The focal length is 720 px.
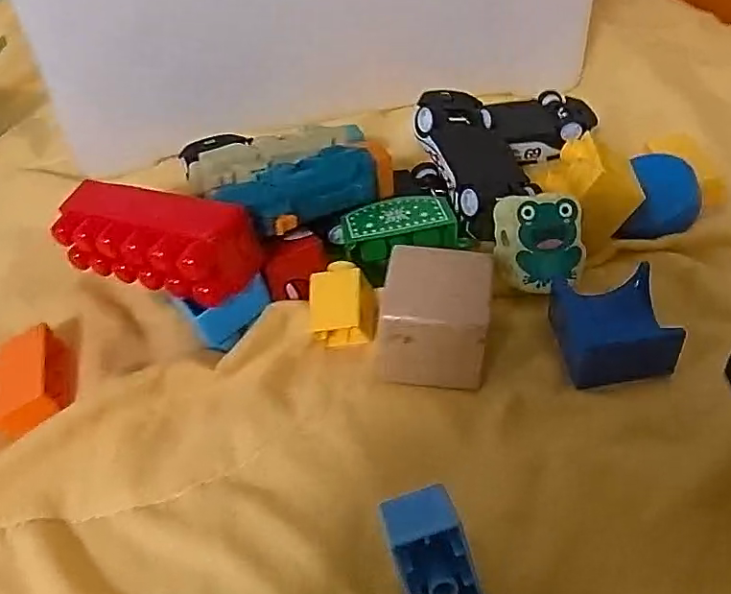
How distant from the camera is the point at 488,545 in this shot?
0.16 meters

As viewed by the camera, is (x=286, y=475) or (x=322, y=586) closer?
(x=322, y=586)

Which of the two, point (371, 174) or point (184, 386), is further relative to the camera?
point (371, 174)

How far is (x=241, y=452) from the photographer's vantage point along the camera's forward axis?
0.18 metres

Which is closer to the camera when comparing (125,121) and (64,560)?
(64,560)

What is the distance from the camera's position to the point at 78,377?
0.686 ft

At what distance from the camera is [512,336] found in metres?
0.20

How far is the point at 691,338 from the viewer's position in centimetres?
19.8

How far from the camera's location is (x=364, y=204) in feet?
0.76

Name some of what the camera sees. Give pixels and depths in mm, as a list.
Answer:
- red brick (156, 242): 193 mm
- wooden cube (435, 328): 181 mm
- orange brick (32, 381): 195 mm
- small blue brick (435, 573): 134 mm
- frog block (540, 242): 208 mm

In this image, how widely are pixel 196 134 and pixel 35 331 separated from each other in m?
0.12

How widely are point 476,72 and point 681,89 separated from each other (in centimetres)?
9.6

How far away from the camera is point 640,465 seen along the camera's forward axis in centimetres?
16.9

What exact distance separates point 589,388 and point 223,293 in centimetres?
10.5

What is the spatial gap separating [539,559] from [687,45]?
303 millimetres

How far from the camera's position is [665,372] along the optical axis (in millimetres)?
188

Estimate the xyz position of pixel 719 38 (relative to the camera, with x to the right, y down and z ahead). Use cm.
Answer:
(18.4, -15.3, 34.4)

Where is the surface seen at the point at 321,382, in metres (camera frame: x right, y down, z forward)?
(-0.012, 0.023, 0.198)
